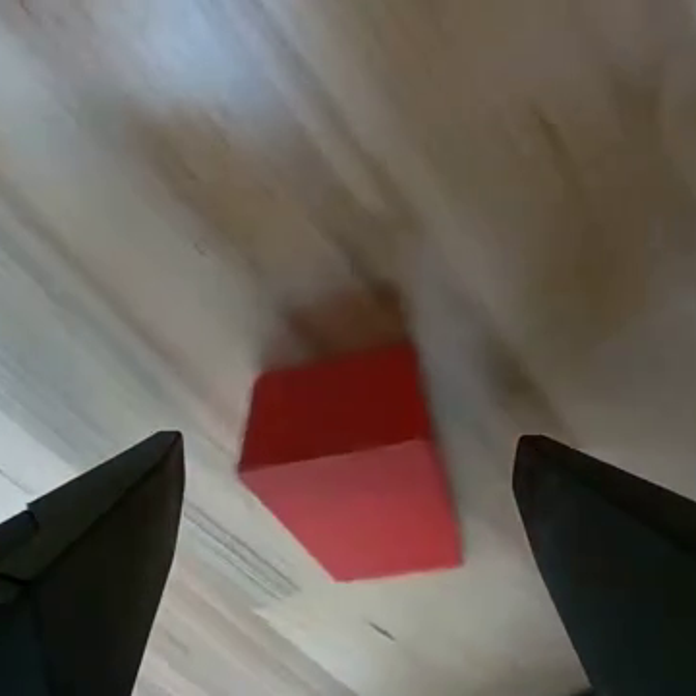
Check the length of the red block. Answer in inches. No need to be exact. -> 2 in
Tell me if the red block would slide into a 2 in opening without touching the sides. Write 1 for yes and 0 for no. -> 1
